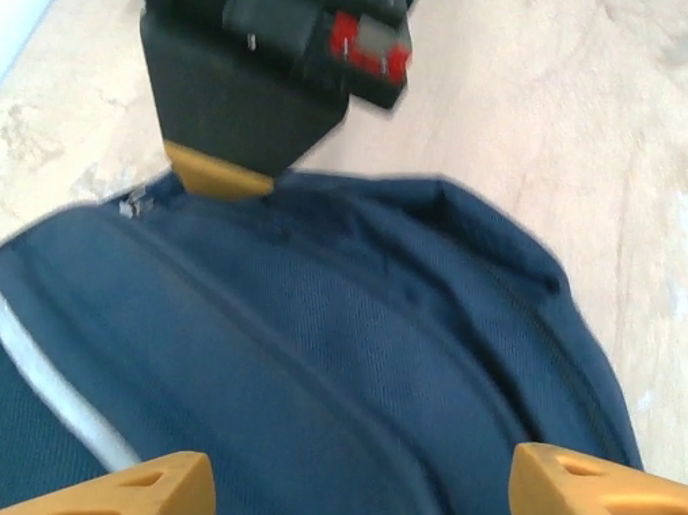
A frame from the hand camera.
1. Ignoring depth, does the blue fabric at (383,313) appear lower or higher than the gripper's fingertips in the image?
In the image, the blue fabric at (383,313) appears higher than the gripper's fingertips.
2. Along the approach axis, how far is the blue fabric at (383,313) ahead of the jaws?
79 mm or so.
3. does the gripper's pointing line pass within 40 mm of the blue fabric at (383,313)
Yes.
